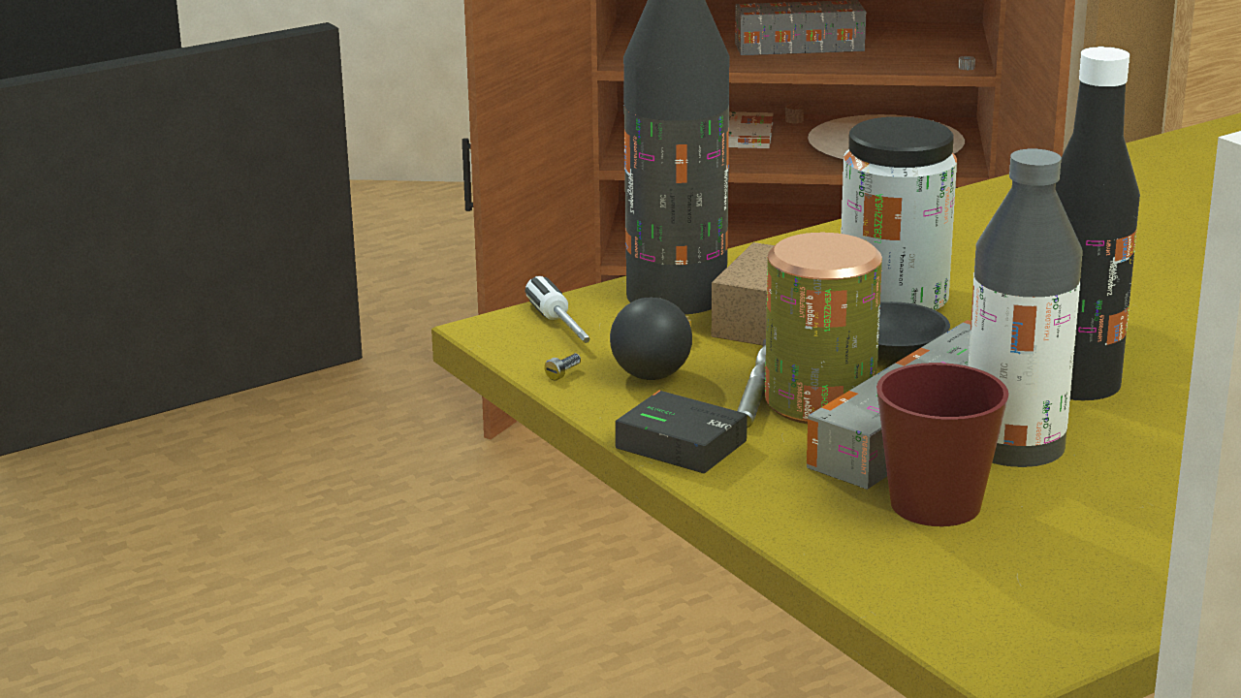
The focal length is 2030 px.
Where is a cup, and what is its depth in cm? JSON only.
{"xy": [939, 448], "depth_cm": 118.0}
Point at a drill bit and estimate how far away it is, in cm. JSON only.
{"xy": [754, 388], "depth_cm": 135.9}
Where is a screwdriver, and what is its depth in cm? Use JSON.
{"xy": [552, 303], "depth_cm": 148.6}
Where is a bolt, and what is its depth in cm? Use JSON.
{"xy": [560, 365], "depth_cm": 139.6}
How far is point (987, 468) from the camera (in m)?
1.205
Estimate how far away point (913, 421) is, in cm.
117.7
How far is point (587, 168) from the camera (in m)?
3.300
